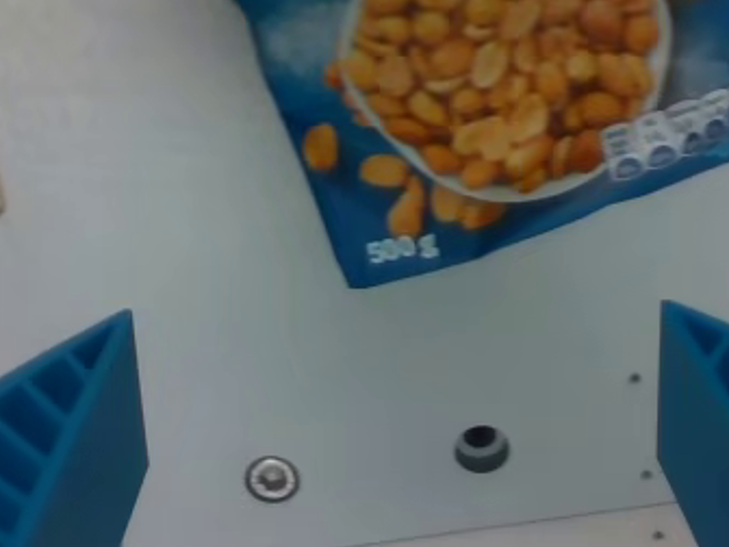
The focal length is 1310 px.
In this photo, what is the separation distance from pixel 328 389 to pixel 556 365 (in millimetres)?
74

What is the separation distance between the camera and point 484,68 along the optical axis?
35.5 cm

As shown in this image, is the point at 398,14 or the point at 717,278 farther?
the point at 717,278

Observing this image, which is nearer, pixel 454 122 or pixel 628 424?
pixel 454 122

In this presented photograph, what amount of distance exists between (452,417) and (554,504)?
48 millimetres

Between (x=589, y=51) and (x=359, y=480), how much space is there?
17.0cm

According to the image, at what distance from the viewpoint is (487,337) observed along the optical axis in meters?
0.42

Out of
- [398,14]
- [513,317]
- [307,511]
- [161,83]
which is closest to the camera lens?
[398,14]

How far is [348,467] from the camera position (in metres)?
0.44

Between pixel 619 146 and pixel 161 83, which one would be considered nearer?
pixel 619 146

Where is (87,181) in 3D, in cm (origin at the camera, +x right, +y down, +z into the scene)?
(-8.4, -2.8, 40.1)

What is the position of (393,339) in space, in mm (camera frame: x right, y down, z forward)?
(9, 21, 421)

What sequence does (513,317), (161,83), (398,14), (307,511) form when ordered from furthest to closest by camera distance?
(307,511) → (513,317) → (161,83) → (398,14)

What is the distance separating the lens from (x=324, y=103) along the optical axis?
0.37 m

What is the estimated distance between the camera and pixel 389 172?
1.235ft

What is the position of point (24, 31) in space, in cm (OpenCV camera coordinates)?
(-9.8, -7.0, 38.1)

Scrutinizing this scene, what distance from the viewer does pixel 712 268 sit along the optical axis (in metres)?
0.41

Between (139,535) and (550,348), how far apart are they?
0.506ft

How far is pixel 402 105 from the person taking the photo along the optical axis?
36.3 cm

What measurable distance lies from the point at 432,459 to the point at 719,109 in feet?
0.50

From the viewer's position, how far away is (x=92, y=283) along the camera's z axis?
415 mm

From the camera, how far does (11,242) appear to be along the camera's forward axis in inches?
16.14

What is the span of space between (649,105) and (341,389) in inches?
5.48
